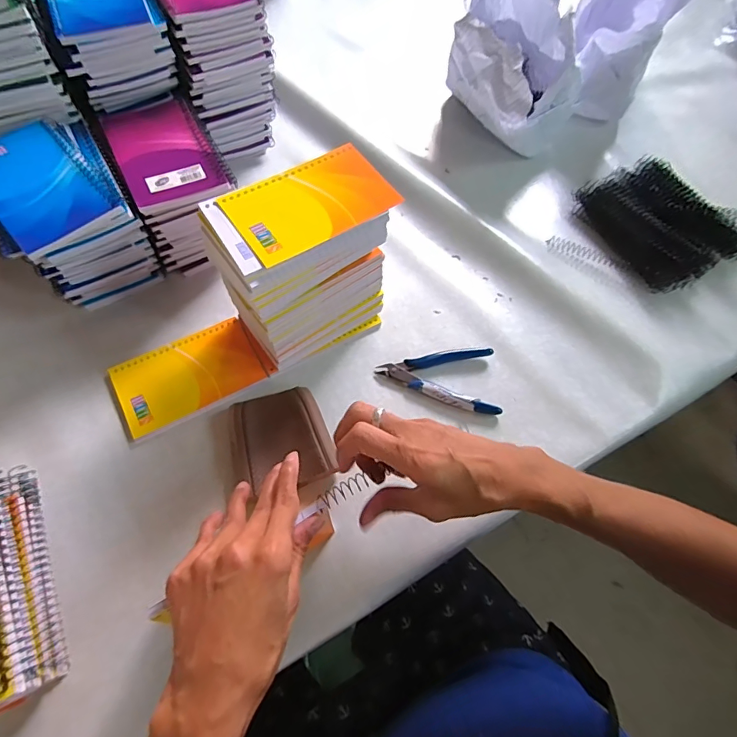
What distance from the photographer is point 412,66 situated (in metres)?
0.68

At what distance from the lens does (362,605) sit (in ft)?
1.20

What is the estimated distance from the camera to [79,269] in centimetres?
41.2

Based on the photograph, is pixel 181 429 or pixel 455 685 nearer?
pixel 181 429

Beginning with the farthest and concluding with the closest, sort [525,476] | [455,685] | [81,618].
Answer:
[455,685]
[81,618]
[525,476]

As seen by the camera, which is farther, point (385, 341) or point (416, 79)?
point (416, 79)

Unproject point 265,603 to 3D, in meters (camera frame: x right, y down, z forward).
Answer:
(-0.059, 0.134, 0.254)

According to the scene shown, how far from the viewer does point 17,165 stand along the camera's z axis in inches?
14.97

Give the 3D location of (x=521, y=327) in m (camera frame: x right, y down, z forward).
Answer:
(0.168, -0.045, 0.491)

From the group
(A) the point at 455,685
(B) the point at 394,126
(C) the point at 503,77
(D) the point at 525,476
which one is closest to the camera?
(D) the point at 525,476

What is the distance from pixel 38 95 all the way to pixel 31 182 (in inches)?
3.82

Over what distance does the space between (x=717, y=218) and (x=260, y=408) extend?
1.904ft

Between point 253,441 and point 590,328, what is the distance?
1.228ft

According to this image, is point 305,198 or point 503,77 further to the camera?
point 503,77

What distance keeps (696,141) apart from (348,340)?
0.63 meters

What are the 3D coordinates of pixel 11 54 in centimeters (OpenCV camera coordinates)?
(-30.5, -26.8, 37.4)

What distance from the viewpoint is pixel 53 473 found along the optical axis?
383mm

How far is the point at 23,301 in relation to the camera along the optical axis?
467 millimetres

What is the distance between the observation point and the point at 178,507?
38.4cm

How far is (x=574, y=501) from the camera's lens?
0.992 feet

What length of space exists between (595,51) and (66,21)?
59.5 centimetres

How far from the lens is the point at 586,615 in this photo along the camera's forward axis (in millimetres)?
1172

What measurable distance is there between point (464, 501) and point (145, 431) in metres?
0.29
